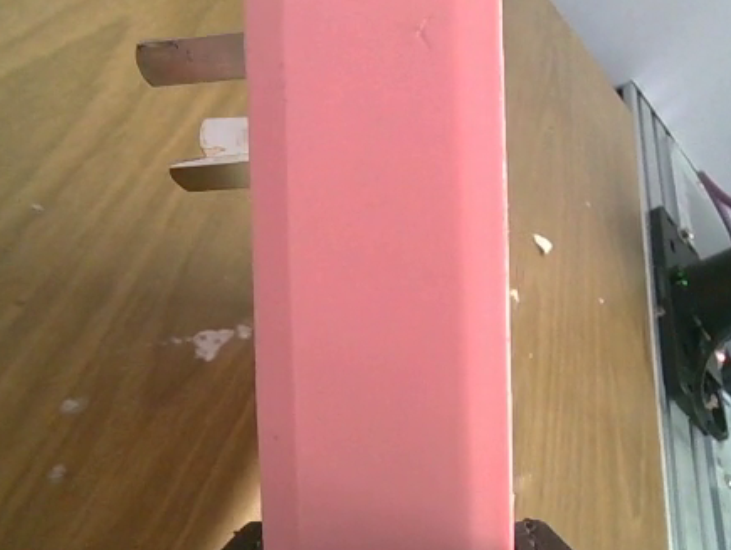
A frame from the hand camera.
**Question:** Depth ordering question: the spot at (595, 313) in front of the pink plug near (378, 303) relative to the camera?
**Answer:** no

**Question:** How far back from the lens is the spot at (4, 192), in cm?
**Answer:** 15.9 cm

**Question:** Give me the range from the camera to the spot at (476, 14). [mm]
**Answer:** 82 mm

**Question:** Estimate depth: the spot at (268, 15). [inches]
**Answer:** 3.3 in

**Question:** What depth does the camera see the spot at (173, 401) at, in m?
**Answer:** 0.165 m

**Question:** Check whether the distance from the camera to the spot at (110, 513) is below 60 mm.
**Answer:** no

